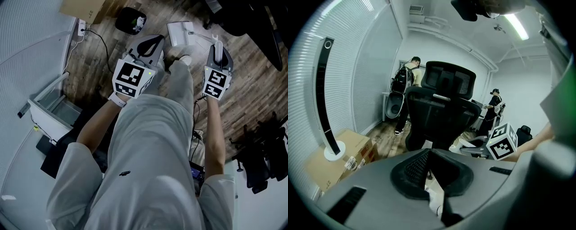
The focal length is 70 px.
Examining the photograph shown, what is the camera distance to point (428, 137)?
0.51 metres

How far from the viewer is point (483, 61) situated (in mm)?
1743

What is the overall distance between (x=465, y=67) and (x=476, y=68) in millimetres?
525

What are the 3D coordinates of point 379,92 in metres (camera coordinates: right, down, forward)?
(-1.143, -0.514, 1.257)

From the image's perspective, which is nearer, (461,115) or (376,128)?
(461,115)

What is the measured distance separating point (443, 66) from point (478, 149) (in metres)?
0.38

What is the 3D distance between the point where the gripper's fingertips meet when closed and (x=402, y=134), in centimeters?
147.4

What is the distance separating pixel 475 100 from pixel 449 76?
2473 mm

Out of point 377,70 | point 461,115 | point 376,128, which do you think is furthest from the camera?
point 376,128

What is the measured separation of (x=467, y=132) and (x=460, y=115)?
2.54 meters

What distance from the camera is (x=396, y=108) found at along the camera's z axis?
104.9 cm

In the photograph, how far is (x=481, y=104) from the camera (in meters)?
2.23

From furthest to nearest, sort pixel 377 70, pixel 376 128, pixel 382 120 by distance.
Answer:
pixel 382 120 → pixel 376 128 → pixel 377 70

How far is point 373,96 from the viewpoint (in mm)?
1109

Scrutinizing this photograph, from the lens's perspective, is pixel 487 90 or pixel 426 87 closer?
pixel 426 87

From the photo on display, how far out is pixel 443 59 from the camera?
1.80 meters

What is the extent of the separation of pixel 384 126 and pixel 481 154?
1780mm

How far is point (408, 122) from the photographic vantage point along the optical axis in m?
1.95

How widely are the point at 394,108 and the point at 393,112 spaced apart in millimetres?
53

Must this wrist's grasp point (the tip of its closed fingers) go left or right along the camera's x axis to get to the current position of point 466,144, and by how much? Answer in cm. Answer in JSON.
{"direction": "right", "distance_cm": 13.5}

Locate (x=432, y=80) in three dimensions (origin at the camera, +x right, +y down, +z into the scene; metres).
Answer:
(0.010, -0.214, 0.390)

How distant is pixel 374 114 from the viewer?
4.208ft

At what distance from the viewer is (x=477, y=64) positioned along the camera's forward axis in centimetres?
192.1

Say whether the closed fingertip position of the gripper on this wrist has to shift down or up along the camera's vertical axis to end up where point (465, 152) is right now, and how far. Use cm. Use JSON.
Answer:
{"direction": "down", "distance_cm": 8.6}

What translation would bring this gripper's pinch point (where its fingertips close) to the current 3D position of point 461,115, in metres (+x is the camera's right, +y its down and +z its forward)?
(0.177, -0.049, 0.283)

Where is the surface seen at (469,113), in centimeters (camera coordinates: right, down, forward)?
(23.1, -0.9, 37.5)

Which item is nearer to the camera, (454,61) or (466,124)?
(466,124)
